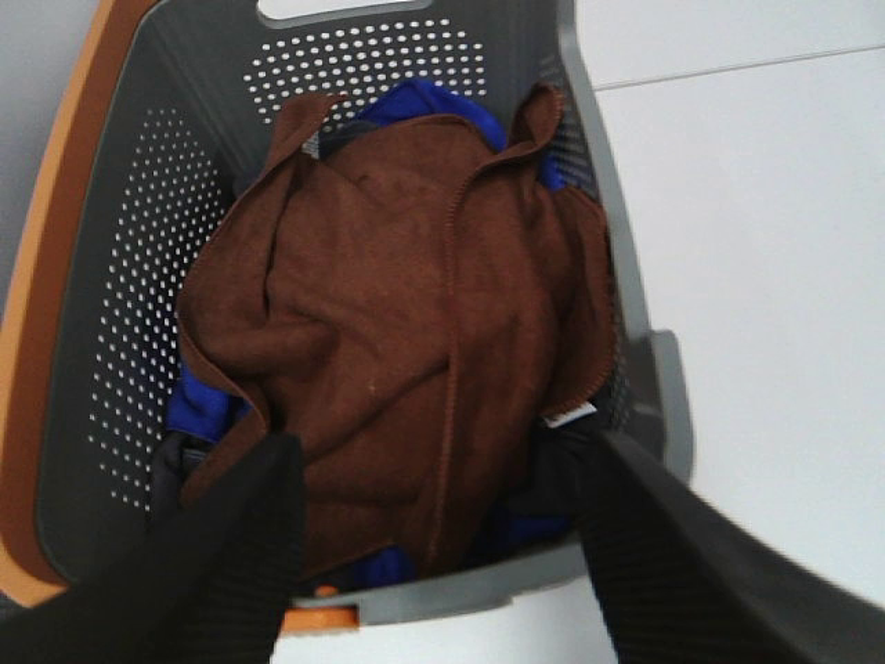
Gripper-to-blue cloth at pixel column 416, row 105 alignment offset, please. (Unit: meters) Round it. Answer in a sentence.
You point straight at the blue cloth at pixel column 416, row 105 after moving 0.01 meters to the left and 0.03 meters up.

Which way should I jog the tool to line it up with the towel at pixel column 401, row 334, left or right? Answer in a sentence.
For alignment with the towel at pixel column 401, row 334, the direction of travel is left.

Report the distance the towel at pixel column 401, row 334 lies ahead of the fingertips along the gripper's heading. (Unit: meters) Round it. Answer in a sentence.
Along the tool axis, the towel at pixel column 401, row 334 sits beyond the tool tip by 0.21 meters.

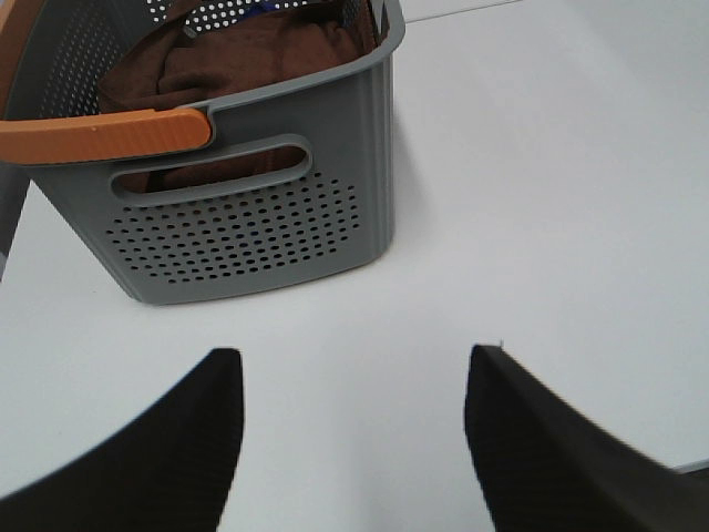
Gripper-to-single orange handle at pixel column 100, row 139 alignment offset, please. (Unit: meters) Round it. Answer in a sentence.
You point straight at the single orange handle at pixel column 100, row 139 after moving 0.13 meters to the left and 0.02 meters up.

Which way should I jog the tool to line it up with the single reddish-brown towel at pixel column 244, row 61, left or right? Answer in a sentence.
For alignment with the single reddish-brown towel at pixel column 244, row 61, the direction of travel is left.

Report the distance the single orange handle at pixel column 100, row 139 lies ahead of the fingertips along the gripper's heading. (Unit: meters) Round it. Answer in a sentence.
Along the tool axis, the single orange handle at pixel column 100, row 139 sits beyond the tool tip by 0.19 meters.

